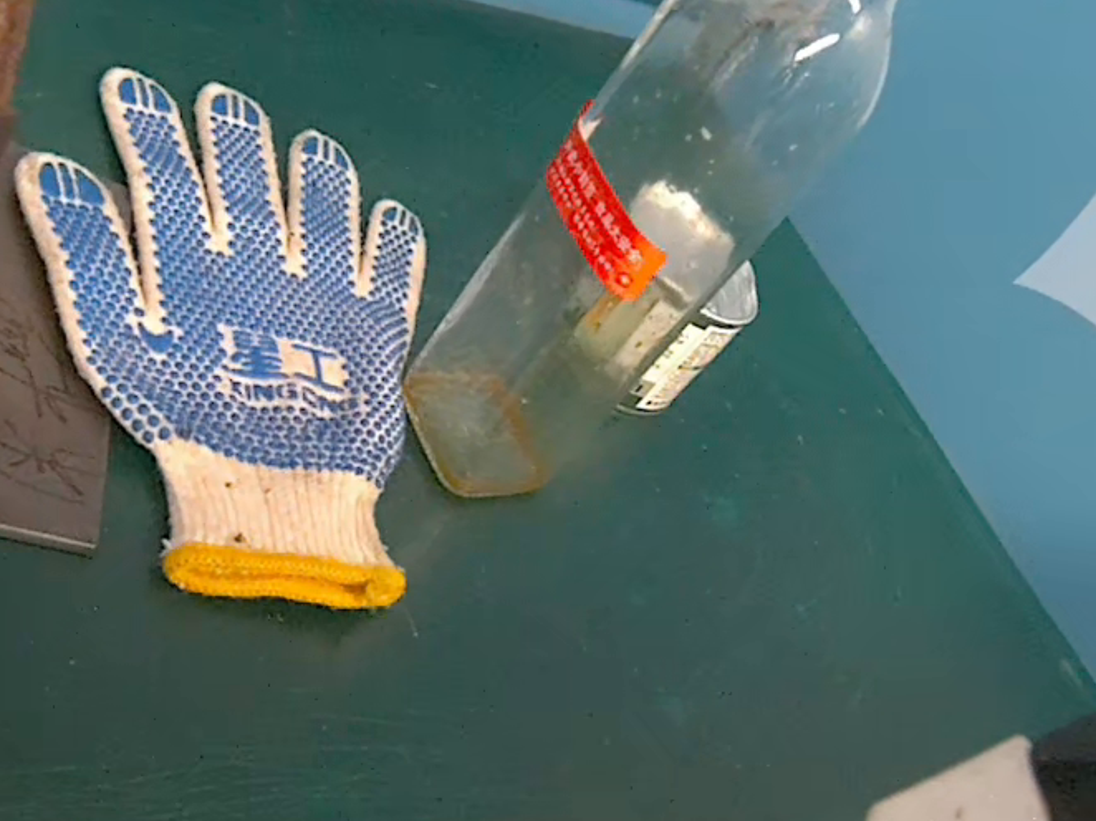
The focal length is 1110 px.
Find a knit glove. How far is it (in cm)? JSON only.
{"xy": [245, 313], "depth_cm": 37.6}
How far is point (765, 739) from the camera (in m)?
0.435
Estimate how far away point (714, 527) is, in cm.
48.5
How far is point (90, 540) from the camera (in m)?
0.305
